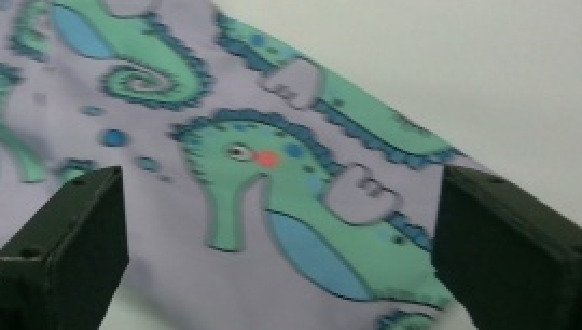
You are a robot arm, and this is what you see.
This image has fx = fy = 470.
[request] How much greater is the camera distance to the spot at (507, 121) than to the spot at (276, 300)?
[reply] around 4 centimetres
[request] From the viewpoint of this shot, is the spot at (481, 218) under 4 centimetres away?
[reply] nope
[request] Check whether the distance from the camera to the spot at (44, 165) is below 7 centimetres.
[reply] nope
